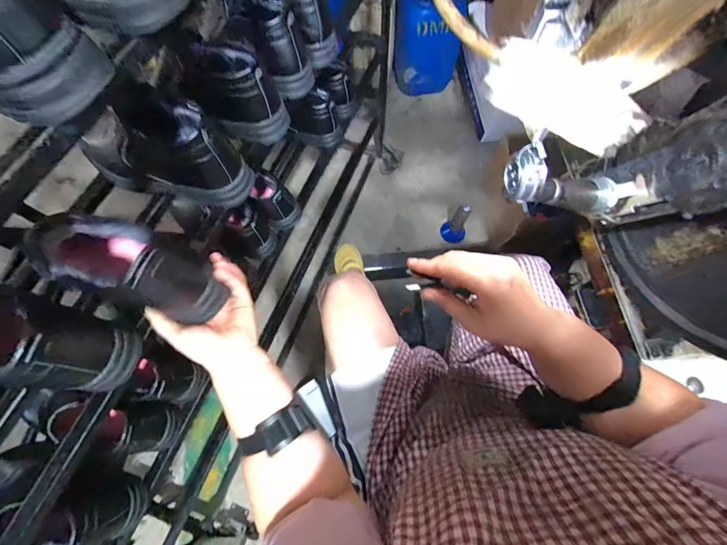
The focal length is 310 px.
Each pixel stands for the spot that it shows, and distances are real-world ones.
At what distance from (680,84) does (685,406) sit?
387 millimetres

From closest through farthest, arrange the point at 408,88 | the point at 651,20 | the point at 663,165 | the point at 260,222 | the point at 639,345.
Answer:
1. the point at 651,20
2. the point at 663,165
3. the point at 639,345
4. the point at 260,222
5. the point at 408,88

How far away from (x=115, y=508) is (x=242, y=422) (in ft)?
1.157

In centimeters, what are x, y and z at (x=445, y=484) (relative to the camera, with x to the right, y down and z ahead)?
(7.3, 19.0, 28.0)

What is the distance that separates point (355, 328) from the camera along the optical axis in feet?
1.916

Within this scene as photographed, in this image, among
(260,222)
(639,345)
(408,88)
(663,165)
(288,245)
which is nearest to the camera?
(663,165)

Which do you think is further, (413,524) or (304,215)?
(304,215)

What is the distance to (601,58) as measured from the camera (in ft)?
0.623

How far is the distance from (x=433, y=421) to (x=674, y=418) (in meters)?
0.240

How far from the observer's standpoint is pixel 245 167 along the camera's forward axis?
1.513 ft

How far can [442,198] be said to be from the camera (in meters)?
1.617

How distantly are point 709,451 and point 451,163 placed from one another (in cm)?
141.5

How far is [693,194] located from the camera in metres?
0.336

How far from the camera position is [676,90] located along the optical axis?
1.310 feet

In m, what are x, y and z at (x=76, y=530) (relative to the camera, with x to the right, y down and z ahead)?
(-0.397, 0.356, 0.433)

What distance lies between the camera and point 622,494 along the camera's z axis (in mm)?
229

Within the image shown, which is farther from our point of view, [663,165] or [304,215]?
[304,215]

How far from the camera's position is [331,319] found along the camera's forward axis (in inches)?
23.48

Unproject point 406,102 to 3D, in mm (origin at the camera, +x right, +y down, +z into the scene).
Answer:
(212, -836, 1533)

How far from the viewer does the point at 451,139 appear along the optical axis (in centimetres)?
143.8

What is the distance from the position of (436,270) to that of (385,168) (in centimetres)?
118.8

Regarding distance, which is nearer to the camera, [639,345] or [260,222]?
[639,345]

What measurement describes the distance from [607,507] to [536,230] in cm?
61.4
